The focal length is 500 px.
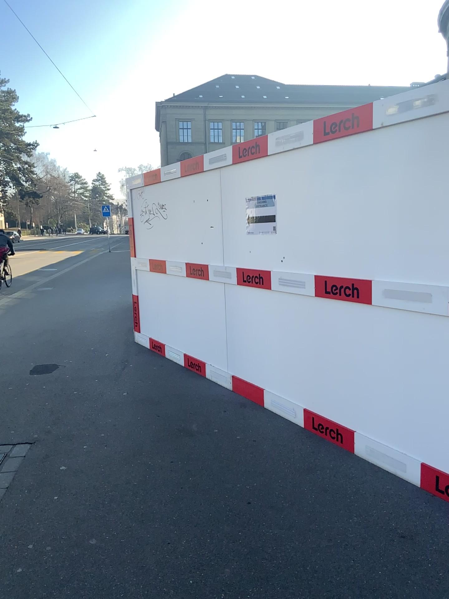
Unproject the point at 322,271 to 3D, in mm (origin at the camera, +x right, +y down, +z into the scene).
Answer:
(659, -143, 3295)

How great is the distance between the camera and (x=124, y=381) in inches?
193

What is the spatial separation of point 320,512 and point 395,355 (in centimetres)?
96

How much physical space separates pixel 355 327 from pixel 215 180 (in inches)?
78.4

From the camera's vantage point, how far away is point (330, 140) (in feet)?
10.2

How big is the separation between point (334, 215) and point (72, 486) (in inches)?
90.6

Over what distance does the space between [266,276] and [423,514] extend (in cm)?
197

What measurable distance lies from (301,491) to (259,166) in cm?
232

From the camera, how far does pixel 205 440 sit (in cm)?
348

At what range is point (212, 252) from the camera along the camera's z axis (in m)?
4.57

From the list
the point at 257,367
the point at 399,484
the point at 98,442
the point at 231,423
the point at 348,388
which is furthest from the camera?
the point at 257,367

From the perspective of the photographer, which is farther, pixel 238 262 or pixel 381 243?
pixel 238 262

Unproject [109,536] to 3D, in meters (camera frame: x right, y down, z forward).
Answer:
(-0.56, 1.19, 2.44)

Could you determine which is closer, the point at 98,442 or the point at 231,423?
the point at 98,442

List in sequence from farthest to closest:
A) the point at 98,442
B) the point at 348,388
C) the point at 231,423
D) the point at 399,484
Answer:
the point at 231,423
the point at 98,442
the point at 348,388
the point at 399,484

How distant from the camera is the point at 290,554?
7.35 ft

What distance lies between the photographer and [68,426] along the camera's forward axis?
12.5ft

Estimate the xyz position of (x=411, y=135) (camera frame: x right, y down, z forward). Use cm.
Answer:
(99, -83, 262)

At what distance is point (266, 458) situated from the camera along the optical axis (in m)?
3.16

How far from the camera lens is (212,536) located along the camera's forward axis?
241cm

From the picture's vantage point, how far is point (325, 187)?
320 centimetres

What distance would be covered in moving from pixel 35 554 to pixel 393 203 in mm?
2544
